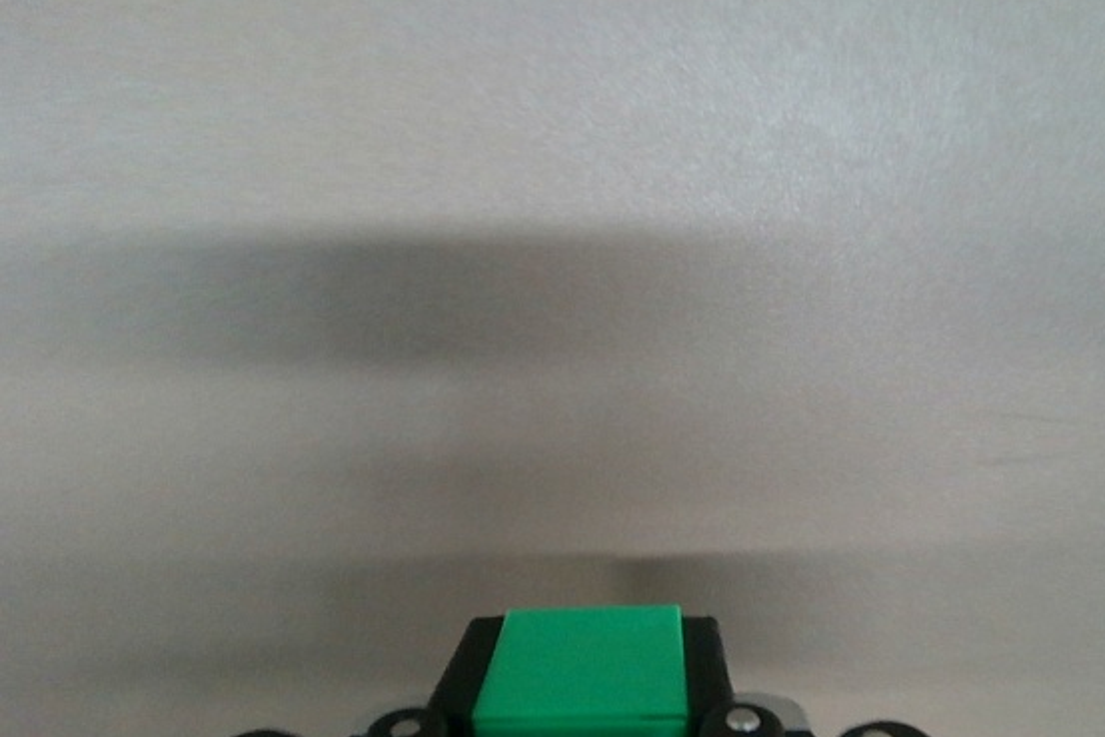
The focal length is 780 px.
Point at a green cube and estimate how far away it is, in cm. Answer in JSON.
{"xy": [580, 718], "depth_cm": 11.8}
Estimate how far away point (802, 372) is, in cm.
17.8
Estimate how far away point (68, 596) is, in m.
0.19
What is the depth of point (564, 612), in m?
0.15
